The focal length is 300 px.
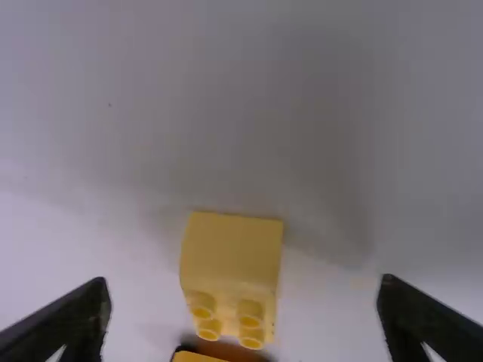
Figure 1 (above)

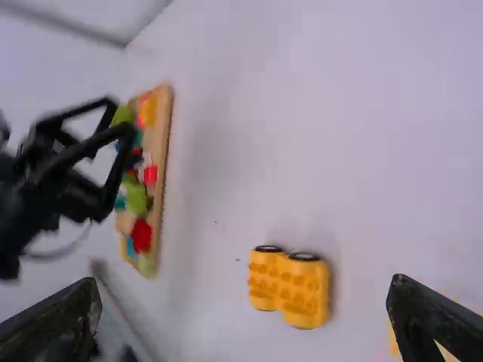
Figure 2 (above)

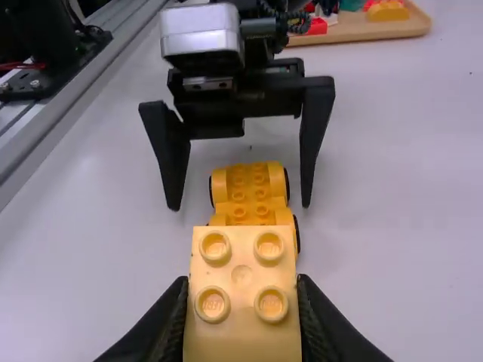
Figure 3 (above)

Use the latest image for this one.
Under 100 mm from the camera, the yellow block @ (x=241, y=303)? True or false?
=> true
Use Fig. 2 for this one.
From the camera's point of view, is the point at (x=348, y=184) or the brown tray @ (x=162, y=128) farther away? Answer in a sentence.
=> The brown tray @ (x=162, y=128), it's more distant.
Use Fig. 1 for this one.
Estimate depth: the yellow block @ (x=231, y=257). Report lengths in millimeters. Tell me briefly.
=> 91 mm from the camera.
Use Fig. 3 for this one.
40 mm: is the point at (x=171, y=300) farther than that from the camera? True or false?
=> true
